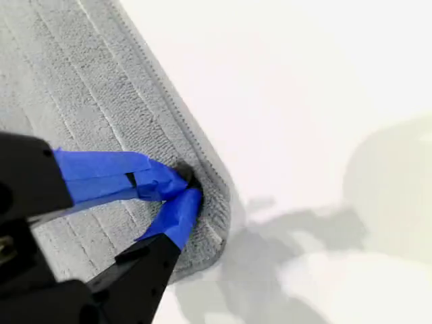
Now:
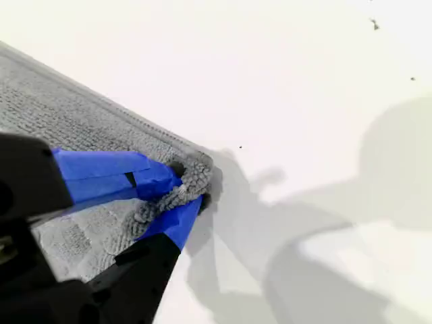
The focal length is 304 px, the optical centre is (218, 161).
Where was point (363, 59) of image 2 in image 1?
out of view
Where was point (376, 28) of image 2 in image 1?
out of view
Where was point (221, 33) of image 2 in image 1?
out of view
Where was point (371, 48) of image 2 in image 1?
out of view
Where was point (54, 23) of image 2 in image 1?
out of view
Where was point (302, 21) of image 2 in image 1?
out of view
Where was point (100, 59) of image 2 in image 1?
out of view
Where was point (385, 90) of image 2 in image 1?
out of view
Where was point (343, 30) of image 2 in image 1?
out of view
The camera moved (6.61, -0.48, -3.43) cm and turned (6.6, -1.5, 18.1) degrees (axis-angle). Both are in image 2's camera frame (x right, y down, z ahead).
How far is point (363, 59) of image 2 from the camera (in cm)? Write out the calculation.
In image 1: out of view, so can't triangulate
Depth by eye ≈ 11.0 cm
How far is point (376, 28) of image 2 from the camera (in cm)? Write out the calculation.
In image 1: out of view, so can't triangulate
Depth by eye ≈ 10.6 cm
